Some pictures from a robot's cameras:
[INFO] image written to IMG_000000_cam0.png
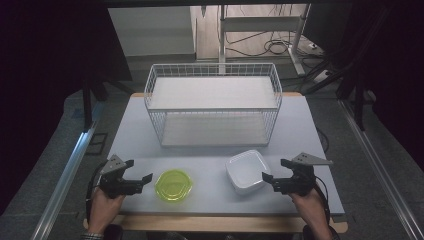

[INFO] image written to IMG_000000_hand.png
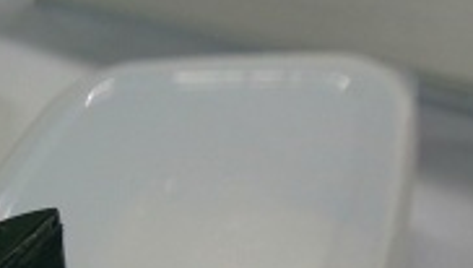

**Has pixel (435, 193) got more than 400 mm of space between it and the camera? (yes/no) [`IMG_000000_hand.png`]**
No

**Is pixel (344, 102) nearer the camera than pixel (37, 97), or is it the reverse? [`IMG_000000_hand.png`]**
pixel (344, 102)

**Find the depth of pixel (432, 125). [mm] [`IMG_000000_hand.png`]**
238

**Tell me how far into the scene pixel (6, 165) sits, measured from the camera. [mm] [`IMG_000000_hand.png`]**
189

